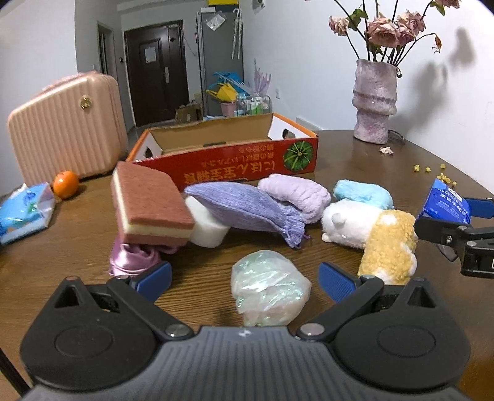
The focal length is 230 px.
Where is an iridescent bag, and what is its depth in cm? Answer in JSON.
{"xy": [268, 291], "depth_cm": 15.2}
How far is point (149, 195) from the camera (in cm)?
21.4
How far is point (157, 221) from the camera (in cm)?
19.3
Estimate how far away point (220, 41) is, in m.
2.337
